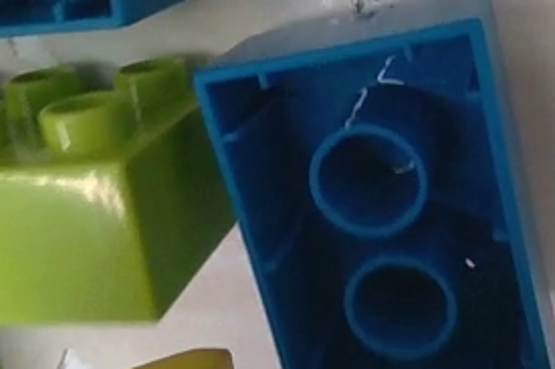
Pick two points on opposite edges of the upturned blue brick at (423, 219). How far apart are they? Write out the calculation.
Actual span: about 3.2 cm
Edge pixels: (248, 255), (524, 200)
Apparent span = sqrt((524 - 248)^2 + (255 - 200)^2) = 281 px
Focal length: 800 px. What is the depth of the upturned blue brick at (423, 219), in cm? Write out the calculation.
Distance from the camera = focal length * actual span / apparent span = 800 * 3.2 / 281 = 9.1 cm
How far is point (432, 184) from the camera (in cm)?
9.0
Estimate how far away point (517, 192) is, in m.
0.087
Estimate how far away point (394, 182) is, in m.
0.097
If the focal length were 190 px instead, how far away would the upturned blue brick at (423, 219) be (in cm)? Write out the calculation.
Distance from the camera = focal length * actual span / apparent span = 190 * 3.2 / 281 = 2.2 cm
